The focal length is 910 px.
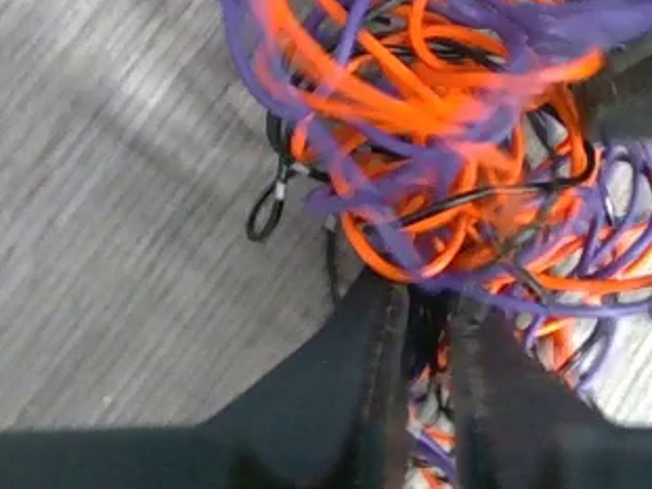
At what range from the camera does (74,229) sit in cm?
15.5

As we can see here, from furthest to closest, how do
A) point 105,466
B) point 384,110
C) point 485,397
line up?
point 384,110, point 485,397, point 105,466

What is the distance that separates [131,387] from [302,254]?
0.123 ft

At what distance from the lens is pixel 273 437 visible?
0.262 feet

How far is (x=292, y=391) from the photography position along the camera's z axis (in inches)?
3.66

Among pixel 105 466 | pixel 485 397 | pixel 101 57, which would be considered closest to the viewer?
pixel 105 466

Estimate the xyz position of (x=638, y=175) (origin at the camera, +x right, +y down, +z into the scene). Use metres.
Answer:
(0.053, -0.012, 0.147)

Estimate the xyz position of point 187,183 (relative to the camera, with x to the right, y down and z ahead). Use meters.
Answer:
(-0.023, -0.011, 0.160)

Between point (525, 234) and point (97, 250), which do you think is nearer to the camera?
point (525, 234)

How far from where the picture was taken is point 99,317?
0.160 meters

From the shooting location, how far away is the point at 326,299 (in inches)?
6.84

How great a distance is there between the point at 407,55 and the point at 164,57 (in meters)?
0.047

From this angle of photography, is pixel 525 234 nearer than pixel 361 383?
No

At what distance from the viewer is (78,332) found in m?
0.159

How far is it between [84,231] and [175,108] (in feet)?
0.083

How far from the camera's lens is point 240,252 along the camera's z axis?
166mm

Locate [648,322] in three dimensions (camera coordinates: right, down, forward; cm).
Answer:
(7.5, 1.8, 20.4)

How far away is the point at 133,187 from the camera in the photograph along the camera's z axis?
0.157 m

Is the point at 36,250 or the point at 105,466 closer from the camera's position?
the point at 105,466

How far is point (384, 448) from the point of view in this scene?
0.318 ft

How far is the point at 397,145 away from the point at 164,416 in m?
0.072

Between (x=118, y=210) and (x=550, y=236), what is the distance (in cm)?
7.2
